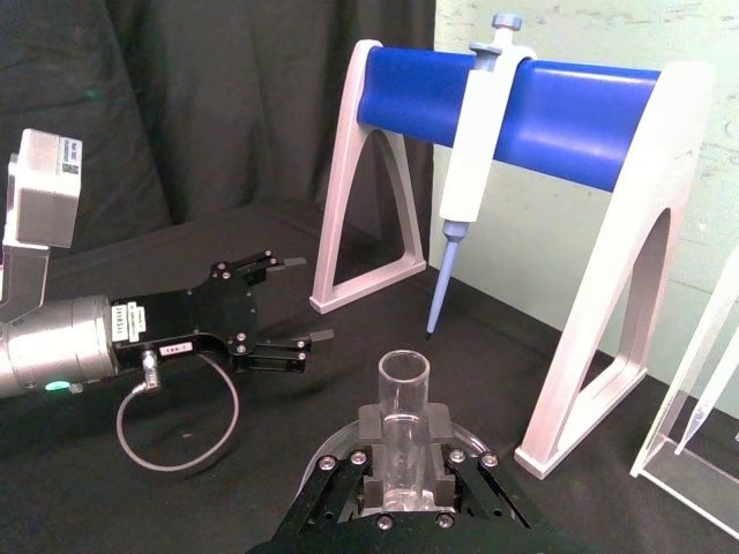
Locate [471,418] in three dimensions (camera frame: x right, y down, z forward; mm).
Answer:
(87, 119, 384)

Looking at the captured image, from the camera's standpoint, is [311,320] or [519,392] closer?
[519,392]

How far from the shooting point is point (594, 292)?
0.281 metres

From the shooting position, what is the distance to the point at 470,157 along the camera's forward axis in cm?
31.4

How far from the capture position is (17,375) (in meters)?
0.274

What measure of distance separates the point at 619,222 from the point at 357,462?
0.706ft

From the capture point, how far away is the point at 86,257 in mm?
639

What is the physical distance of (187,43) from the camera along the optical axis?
0.628m

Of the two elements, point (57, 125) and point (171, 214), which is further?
point (171, 214)

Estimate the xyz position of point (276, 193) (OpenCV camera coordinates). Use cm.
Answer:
(-16.4, -15.1, 81.0)

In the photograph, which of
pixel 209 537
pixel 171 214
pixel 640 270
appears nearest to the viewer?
pixel 209 537

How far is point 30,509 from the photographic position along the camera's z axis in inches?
12.59

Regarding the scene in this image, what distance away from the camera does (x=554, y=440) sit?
1.052ft

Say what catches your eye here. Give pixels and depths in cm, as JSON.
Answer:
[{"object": "test tube", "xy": [405, 407], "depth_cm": 14.3}]

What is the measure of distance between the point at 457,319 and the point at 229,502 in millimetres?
296

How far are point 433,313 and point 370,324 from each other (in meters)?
0.140

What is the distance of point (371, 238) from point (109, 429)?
0.419 m

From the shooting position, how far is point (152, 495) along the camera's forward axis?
1.073 ft
